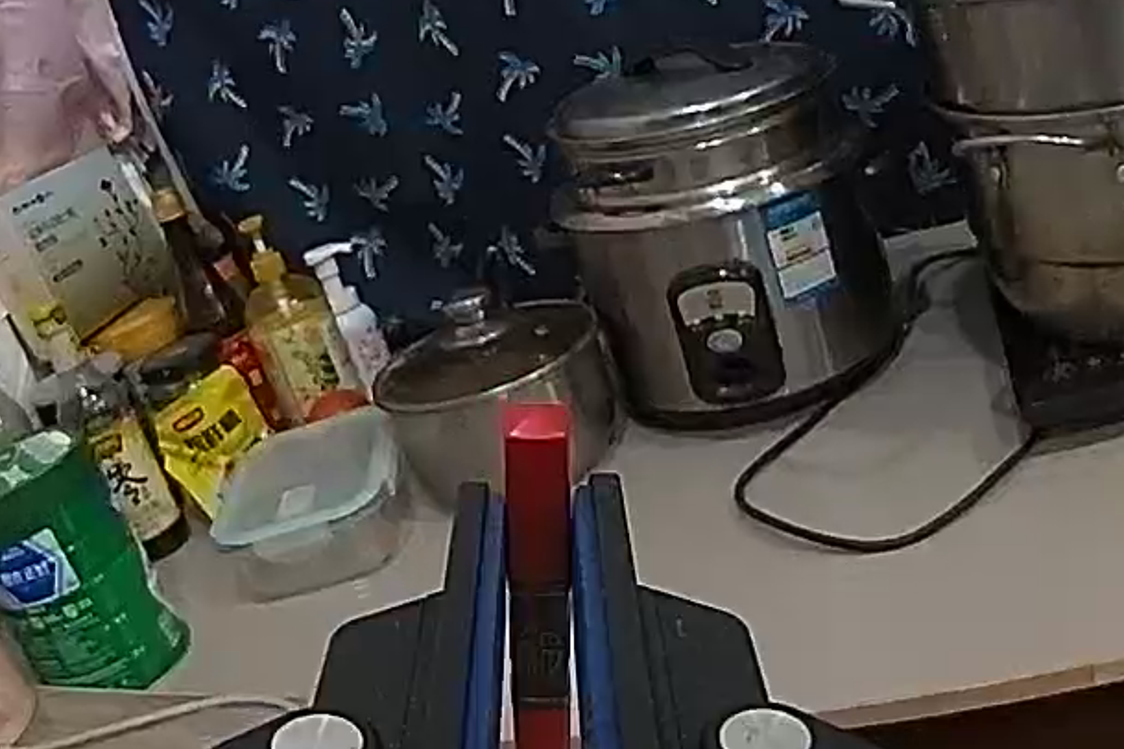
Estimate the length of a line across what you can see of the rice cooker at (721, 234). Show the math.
True span ~ 22.3 cm
Endpoints: (577, 262), (865, 207)
Apparent span = sqrt((865 - 577)**2 + (262 - 207)**2) = 293 px
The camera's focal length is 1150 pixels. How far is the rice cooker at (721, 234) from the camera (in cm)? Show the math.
Distance from the camera = focal length * true span / apparent span = 1150 * 22.3 / 293 = 87.5 cm
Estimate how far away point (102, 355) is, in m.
1.04
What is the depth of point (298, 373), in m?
1.05
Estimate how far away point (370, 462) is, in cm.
87.2
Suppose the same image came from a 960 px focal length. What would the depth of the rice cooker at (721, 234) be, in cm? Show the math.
Distance from the camera = focal length * true span / apparent span = 960 * 22.3 / 293 = 73.1 cm
